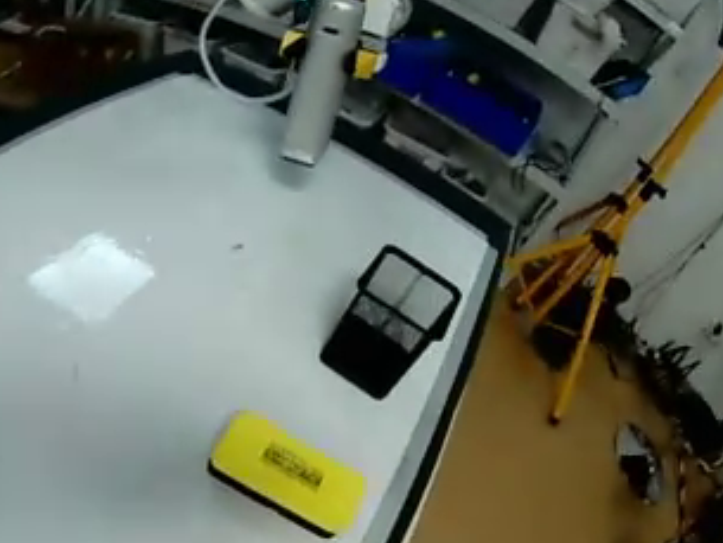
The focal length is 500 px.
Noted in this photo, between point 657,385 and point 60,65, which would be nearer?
point 60,65

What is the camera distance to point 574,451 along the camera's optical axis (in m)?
1.70

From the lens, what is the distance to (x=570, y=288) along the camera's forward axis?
198.5 centimetres

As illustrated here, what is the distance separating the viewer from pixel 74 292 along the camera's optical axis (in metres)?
0.39

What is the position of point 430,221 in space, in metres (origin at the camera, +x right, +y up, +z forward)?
(0.097, 0.072, 0.705)

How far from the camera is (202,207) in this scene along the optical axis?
1.753 ft

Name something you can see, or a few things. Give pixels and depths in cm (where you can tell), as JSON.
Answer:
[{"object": "black mesh holder", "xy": [389, 318]}, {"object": "probe", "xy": [318, 77], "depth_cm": 48.0}, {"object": "eraser", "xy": [288, 470], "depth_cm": 32.5}]

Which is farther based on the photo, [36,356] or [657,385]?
[657,385]

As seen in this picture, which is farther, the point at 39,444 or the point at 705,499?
the point at 705,499

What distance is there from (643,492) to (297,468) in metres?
1.99

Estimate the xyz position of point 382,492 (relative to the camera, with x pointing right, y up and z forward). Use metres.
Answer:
(0.021, -0.174, 0.373)

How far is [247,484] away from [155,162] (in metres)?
0.41

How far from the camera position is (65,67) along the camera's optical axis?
1823 millimetres

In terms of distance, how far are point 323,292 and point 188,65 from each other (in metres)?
0.56

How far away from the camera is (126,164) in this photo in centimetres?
54.1

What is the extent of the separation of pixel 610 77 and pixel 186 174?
172.5cm

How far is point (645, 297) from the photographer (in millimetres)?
2389

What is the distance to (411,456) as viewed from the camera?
40.9 cm
